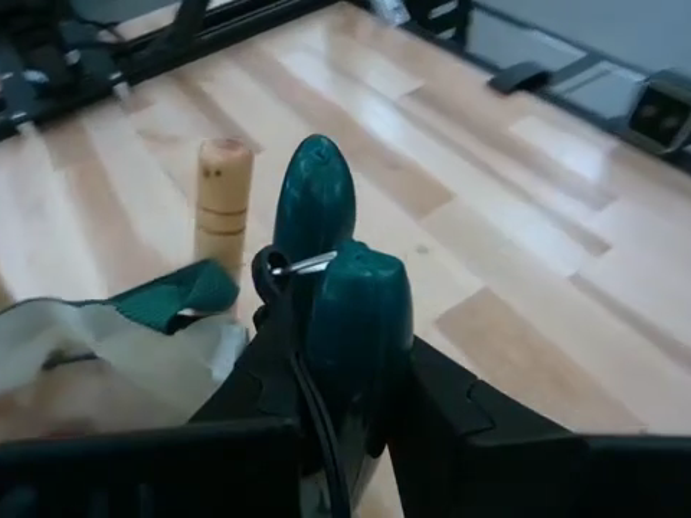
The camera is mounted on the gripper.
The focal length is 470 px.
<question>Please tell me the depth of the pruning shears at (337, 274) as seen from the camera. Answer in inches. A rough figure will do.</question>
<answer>3 inches</answer>
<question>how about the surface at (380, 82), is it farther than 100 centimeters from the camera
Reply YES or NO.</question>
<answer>NO</answer>
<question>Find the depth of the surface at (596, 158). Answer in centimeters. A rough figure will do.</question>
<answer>38 centimeters</answer>
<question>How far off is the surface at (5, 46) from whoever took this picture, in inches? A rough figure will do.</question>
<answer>18 inches</answer>
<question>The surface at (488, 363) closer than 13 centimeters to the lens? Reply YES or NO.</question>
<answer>NO</answer>
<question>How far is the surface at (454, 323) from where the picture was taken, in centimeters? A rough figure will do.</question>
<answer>29 centimeters</answer>
